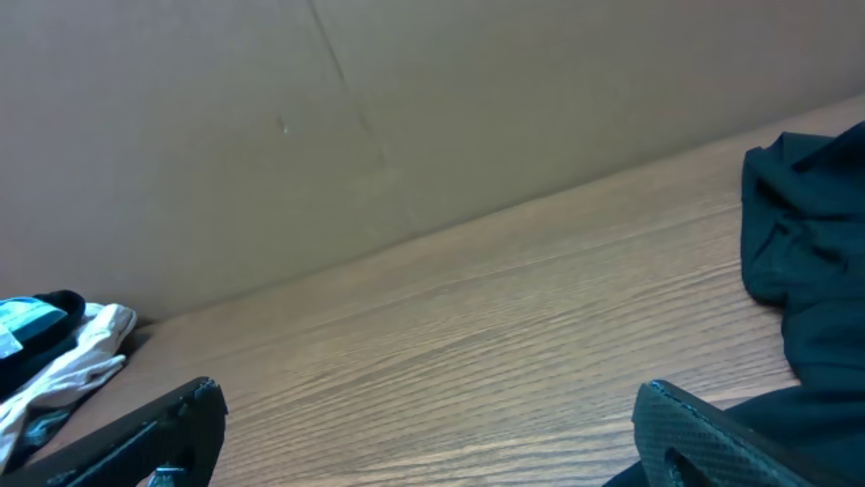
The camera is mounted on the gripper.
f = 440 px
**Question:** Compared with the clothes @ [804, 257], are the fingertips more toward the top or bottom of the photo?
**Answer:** bottom

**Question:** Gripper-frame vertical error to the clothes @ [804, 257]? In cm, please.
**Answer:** down by 7.1

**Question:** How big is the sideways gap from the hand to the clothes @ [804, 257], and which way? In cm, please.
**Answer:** right by 27.2

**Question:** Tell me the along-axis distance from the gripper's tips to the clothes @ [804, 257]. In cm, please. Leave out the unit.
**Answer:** 21.3

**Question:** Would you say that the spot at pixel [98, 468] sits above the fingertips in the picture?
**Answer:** no

